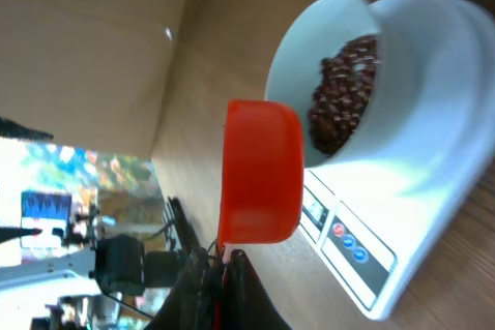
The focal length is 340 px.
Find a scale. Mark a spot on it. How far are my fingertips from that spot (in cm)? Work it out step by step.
Where the fingertips would meet: pixel (224, 266), depth ≈ 9.5 cm
Scale: pixel (387, 190), depth ≈ 23.2 cm
Forward = object depth - fingertip depth = 23.2 - 9.5 = 13.7 cm
Right of the fingertips ≈ 11.3 cm
Down from the fingertips ≈ -0.2 cm
Straight-line distance = √(forward² + right² + down²) = √(13.7² + 11.3² + (-0.2)²) = 17.8 cm
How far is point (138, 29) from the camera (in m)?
0.94
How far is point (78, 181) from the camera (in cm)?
274.1
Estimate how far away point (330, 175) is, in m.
0.29
